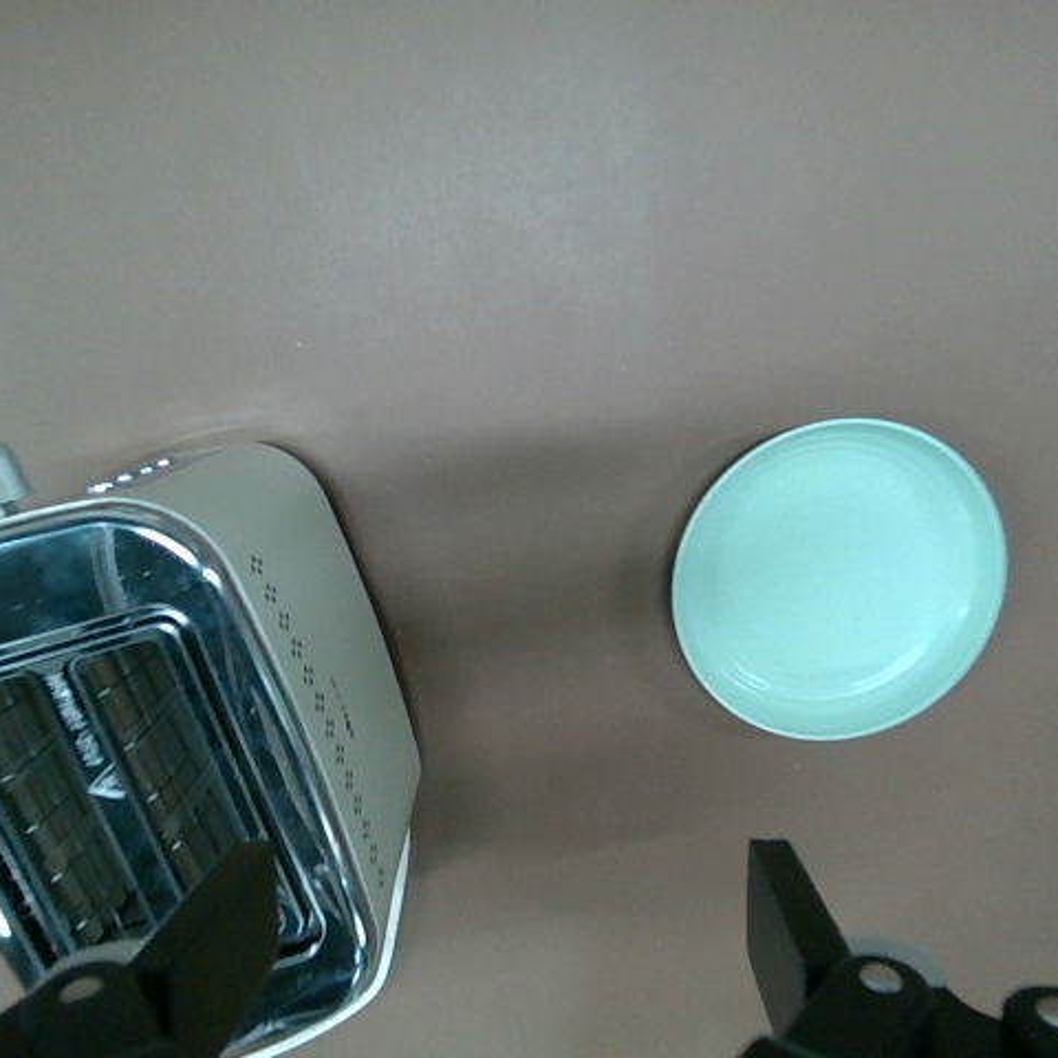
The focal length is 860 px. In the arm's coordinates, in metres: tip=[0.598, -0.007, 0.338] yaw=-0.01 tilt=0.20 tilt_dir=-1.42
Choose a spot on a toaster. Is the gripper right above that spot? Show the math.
Toaster: pixel (56, 664)
Where the gripper would land: (531, 475)
Error right in the picture ~ -0.179 m
Error up in the picture ~ -0.028 m
Picture right, in the arm's axes = (cos(yaw), sin(yaw)) = (cos(-0.01), sin(-0.01)) = (1.000, -0.010)
Picture up, in the arm's axes = (-sin(yaw), cos(yaw)) = (0.010, 1.000)
Move = error right * picture right + error up * picture up = -0.179 * (1.000, -0.010) + (-0.028) * (0.010, 1.000) = (-0.179, -0.026) m
Target = tip + move = (0.598, -0.007) + (-0.179, -0.026) = (0.419, -0.033) m
Distance to move = sqrt((-0.179)**2 + (-0.026)**2) = 0.181 m
Lined up (within 0.02 m)? 0.181 >= 0.02, so no
